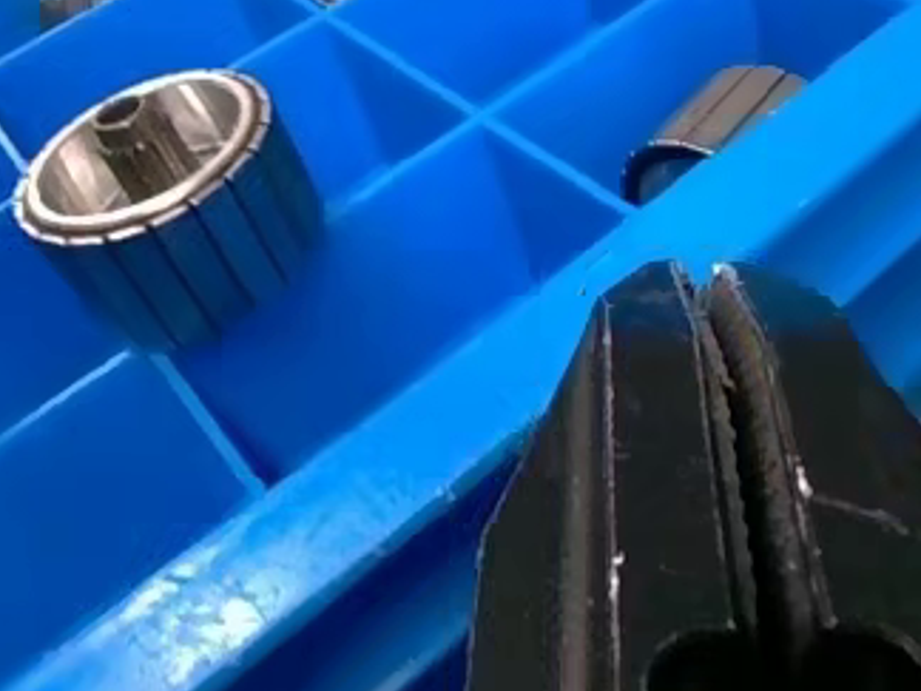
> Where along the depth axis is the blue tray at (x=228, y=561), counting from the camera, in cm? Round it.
10 cm
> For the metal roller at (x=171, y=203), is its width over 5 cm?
no
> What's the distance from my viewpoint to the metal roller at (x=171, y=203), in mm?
136 mm
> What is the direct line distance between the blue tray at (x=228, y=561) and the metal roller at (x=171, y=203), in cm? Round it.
5 cm
